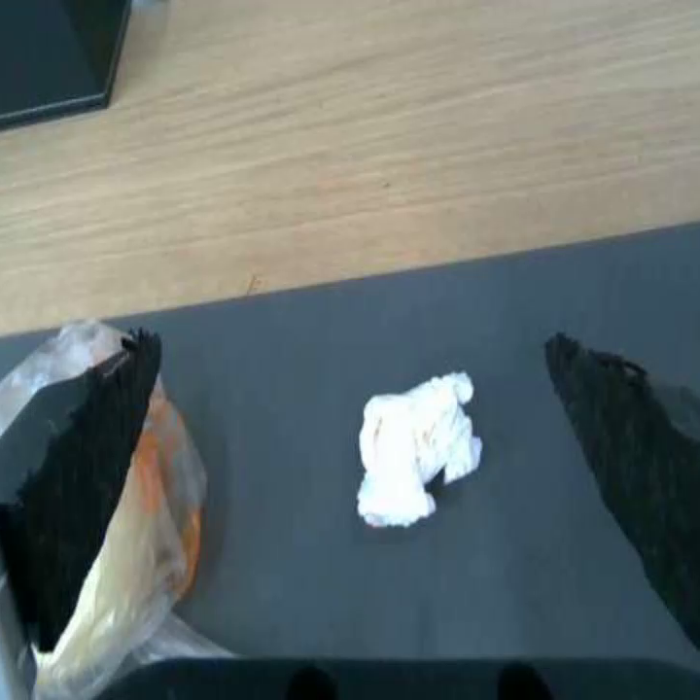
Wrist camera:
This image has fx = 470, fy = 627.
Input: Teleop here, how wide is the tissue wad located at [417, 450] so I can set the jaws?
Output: 0.049 m.
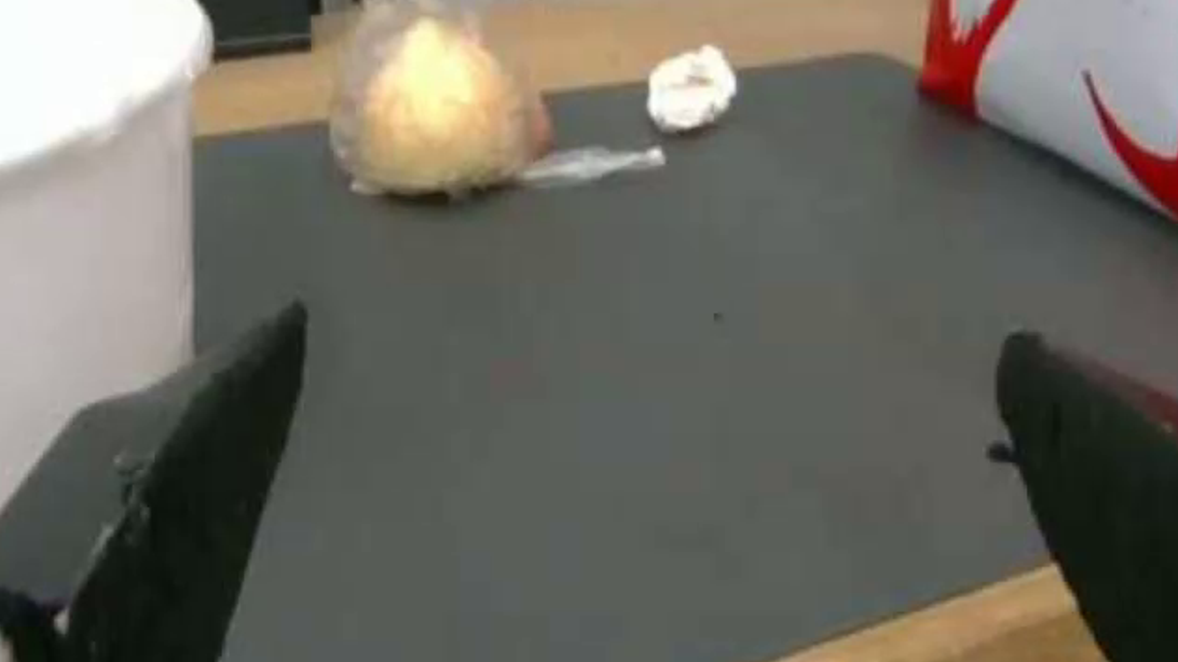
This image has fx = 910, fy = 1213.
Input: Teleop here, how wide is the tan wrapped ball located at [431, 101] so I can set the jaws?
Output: 0.099 m.
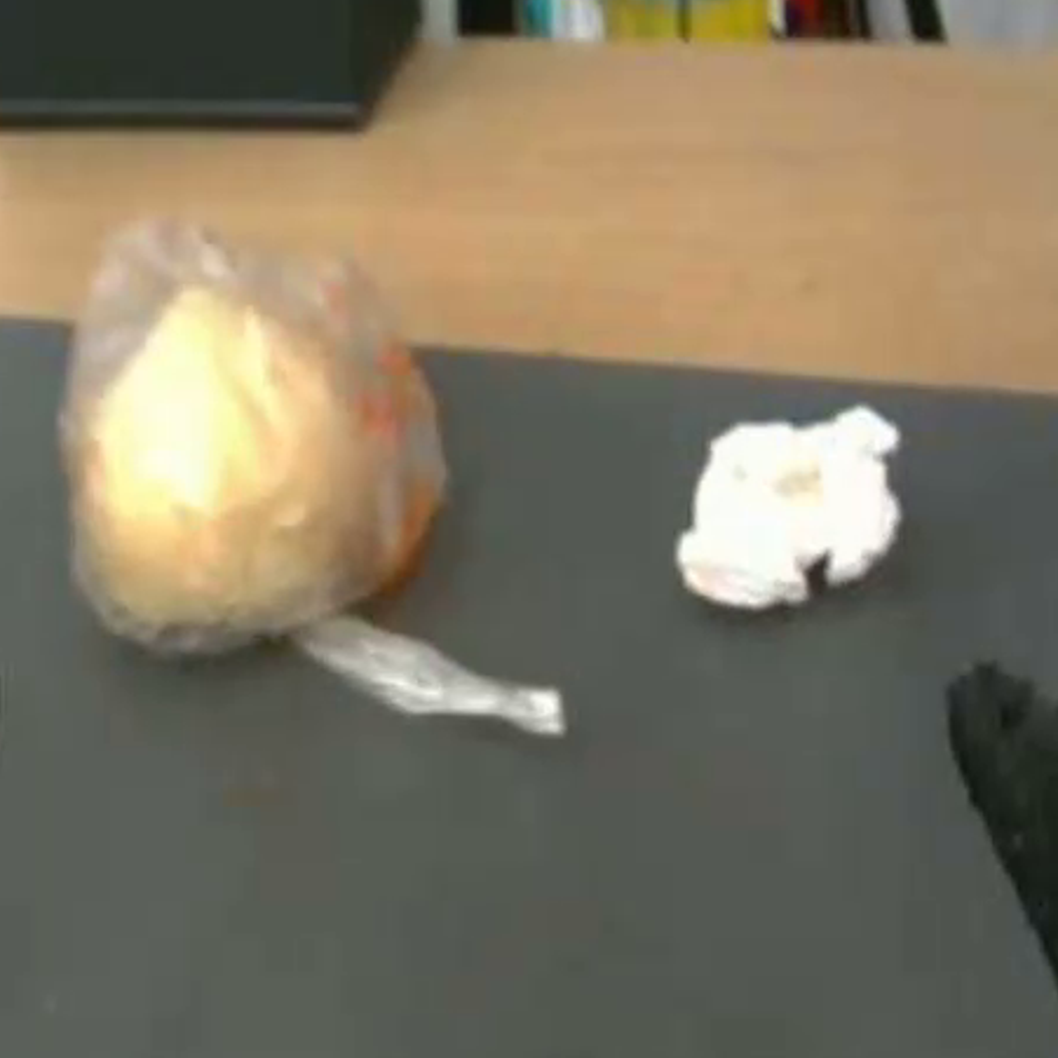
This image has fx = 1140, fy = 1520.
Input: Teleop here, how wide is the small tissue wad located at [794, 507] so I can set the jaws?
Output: 0.049 m.
